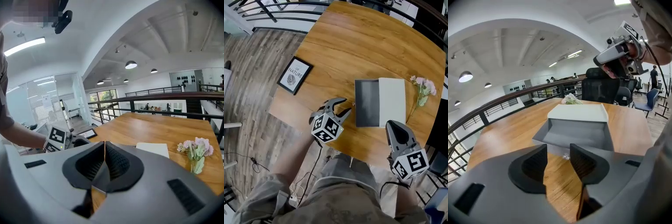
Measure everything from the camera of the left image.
Range to the spot at (93,88) in meters? Roughly is fine. Tell me briefly.
I'd estimate 5.3 m.
What is the depth value of the spot at (149,64) in meters? Roughly is fine. Tell me briefly.
The spot at (149,64) sits about 4.6 m away.
For the spot at (166,97) and the white box located at (153,149), whose distance to the camera is larger? Tell me briefly.
The spot at (166,97) is further away.
